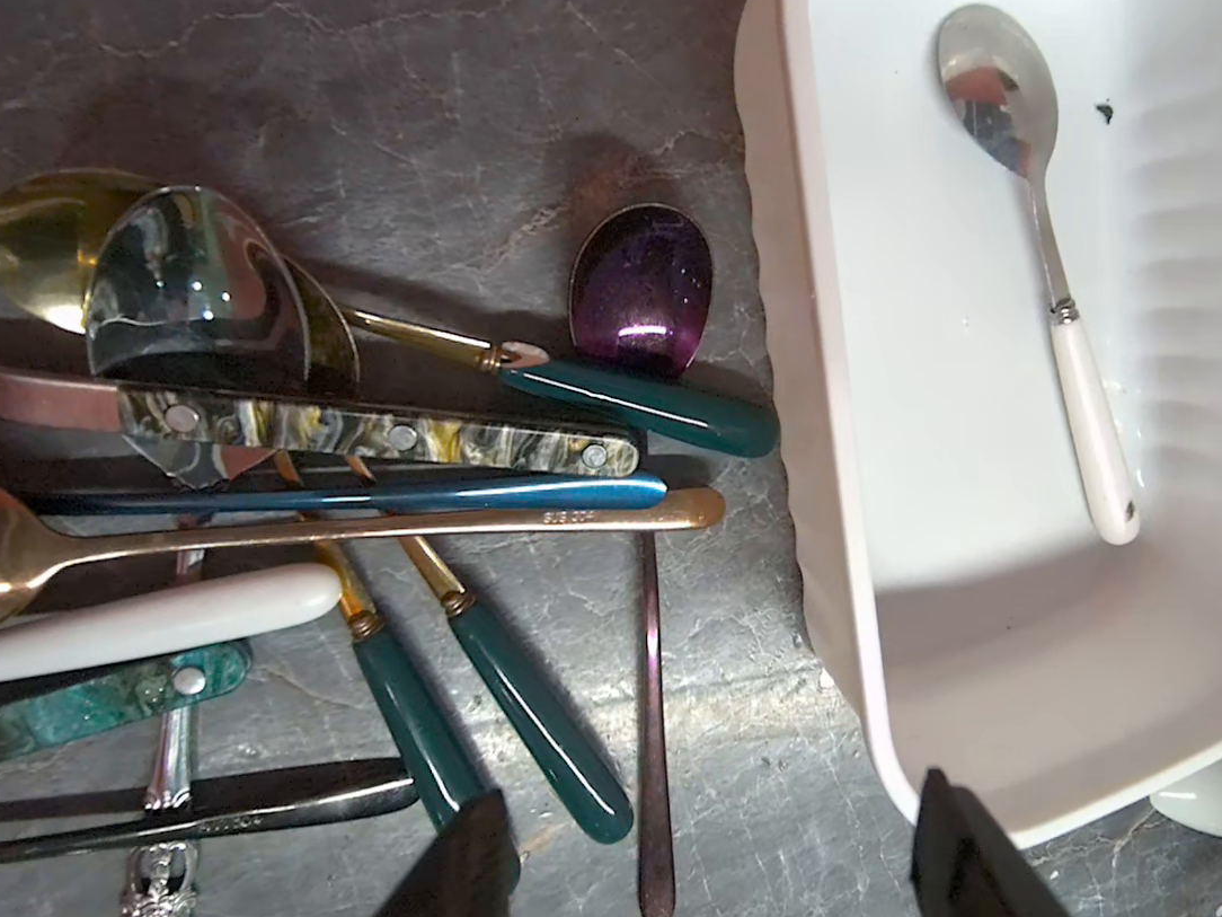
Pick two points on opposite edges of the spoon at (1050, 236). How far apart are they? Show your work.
Physical size ~ 14.8 cm
Edge pixels: (971, 5), (1122, 446)
Size in the image = sqrt((1122 - 971)**2 + (446 - 5)**2) = 466 px
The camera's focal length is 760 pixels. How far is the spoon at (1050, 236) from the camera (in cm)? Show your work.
Depth = focal length * physical size / size in the image = 760 * 14.8 / 466 = 24.1 cm
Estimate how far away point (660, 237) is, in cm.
18.6
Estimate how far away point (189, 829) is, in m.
0.191
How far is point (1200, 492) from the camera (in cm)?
26.8
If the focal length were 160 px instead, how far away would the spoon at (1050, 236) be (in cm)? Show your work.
Depth = focal length * physical size / size in the image = 160 * 14.8 / 466 = 5.1 cm
